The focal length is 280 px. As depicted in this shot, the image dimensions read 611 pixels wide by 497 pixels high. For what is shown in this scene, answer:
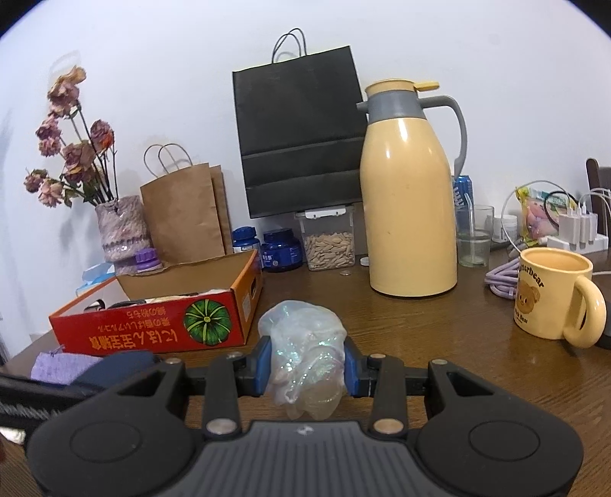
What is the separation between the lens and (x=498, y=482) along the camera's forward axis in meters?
0.032

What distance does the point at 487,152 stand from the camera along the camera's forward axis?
1.855 feet

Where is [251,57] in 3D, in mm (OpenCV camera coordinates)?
(-133, -527, 527)

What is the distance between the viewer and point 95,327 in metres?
0.303

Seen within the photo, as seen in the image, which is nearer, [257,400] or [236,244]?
[257,400]

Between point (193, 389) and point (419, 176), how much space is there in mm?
347

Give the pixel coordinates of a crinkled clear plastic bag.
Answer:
(303, 344)

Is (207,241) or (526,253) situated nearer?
(526,253)

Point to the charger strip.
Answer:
(580,237)

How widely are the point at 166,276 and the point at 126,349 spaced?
22.7 centimetres

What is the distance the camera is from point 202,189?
57.2cm

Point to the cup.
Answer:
(553, 292)

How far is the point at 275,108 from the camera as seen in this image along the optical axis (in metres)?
0.482

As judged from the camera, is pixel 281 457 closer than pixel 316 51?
Yes

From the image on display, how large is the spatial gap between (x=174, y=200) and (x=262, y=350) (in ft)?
1.880

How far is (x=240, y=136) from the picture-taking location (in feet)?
1.635

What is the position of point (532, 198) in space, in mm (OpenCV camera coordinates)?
(566, -194, 525)

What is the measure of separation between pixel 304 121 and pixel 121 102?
556 mm

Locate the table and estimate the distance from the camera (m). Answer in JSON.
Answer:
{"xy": [420, 325], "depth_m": 0.306}

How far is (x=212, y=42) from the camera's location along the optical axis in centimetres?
51.0

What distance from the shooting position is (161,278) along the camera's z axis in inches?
20.44

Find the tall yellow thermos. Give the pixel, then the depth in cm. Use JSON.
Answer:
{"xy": [411, 199], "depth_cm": 34.0}
